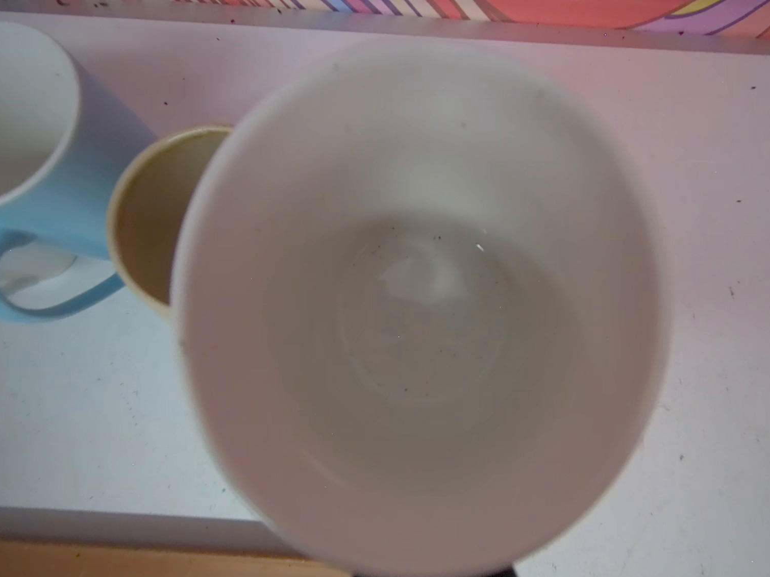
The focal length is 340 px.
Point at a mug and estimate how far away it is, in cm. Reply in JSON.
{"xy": [155, 185], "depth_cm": 16.0}
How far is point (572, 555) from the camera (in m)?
0.207
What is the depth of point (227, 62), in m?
0.266
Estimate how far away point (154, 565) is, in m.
0.203
